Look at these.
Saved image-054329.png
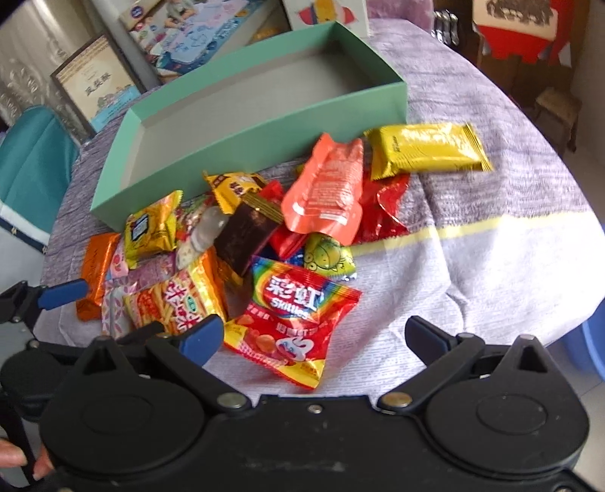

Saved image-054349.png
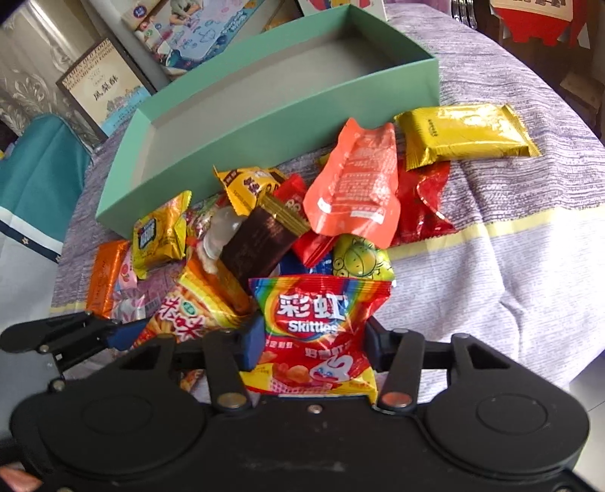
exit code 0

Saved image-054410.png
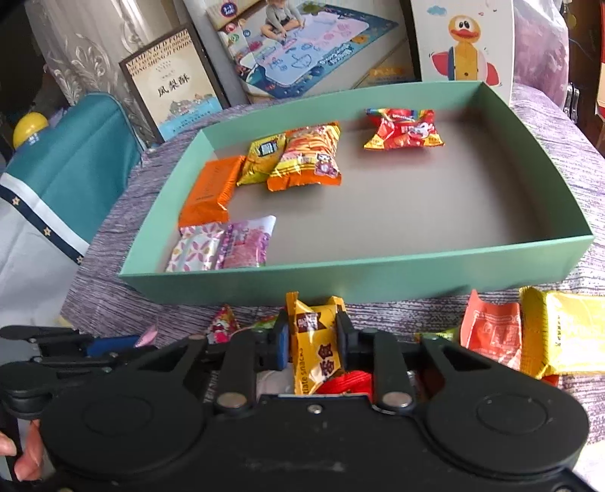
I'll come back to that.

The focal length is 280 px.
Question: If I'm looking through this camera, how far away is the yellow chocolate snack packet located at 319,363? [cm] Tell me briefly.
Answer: Depth: 11.9 centimetres.

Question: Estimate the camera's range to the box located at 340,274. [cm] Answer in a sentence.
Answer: The camera is 16.7 centimetres from the box located at 340,274.

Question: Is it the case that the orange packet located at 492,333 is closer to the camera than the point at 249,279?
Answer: Yes.

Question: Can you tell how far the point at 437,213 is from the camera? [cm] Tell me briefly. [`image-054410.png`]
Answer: Around 22.7 centimetres.

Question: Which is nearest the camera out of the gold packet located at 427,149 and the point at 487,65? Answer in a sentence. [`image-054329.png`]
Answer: The gold packet located at 427,149 is nearer.

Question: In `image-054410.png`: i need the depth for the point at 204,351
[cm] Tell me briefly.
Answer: Approximately 8.2 centimetres.

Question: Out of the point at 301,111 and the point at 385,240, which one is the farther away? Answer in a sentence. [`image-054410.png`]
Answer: The point at 301,111 is the more distant one.

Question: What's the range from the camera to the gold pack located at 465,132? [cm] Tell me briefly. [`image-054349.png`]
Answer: About 17.8 centimetres.

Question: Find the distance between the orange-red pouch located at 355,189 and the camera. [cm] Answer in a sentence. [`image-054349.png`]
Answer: The orange-red pouch located at 355,189 sits about 16.8 centimetres away.

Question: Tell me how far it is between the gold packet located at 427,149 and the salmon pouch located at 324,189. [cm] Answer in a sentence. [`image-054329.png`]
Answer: It's about 10.4 centimetres.

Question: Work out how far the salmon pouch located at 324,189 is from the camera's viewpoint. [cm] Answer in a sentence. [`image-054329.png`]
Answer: It's about 21.0 centimetres away.

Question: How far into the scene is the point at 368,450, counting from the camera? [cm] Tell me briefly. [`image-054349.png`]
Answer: 4.1 centimetres from the camera.

